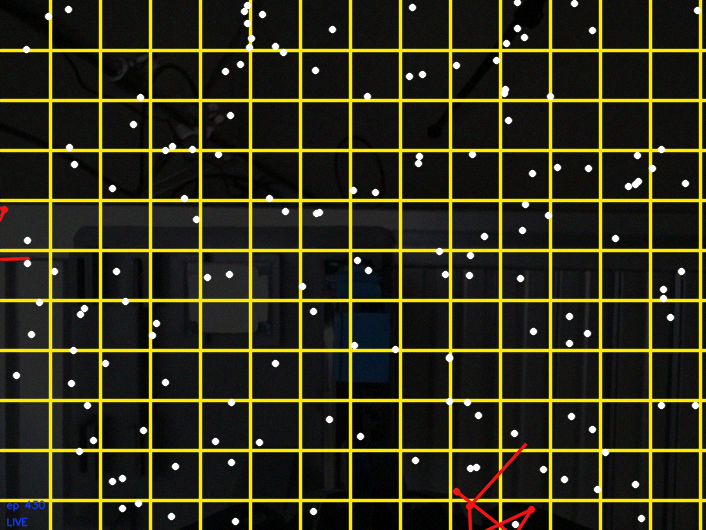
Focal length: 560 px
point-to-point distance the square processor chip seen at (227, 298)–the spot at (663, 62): 1199 mm
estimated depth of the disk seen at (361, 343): 204 mm
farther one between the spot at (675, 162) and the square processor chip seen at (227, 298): The spot at (675, 162)
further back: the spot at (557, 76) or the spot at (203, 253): The spot at (557, 76)
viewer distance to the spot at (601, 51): 1175 mm
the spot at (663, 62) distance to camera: 1179 mm
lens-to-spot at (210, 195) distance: 1130 mm
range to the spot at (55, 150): 1154 mm
